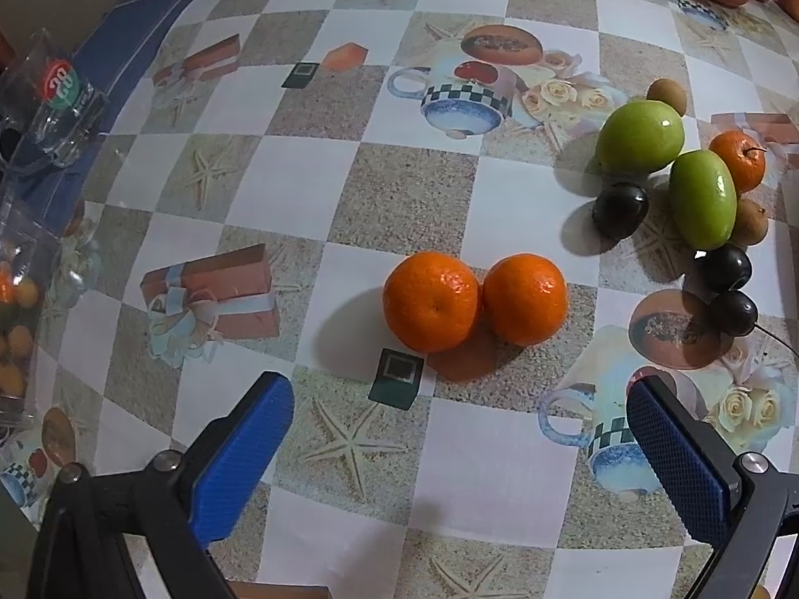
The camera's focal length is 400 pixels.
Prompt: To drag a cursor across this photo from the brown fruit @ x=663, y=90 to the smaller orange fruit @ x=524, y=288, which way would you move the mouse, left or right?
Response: left

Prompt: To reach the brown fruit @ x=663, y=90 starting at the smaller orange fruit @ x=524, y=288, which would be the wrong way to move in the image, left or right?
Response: left

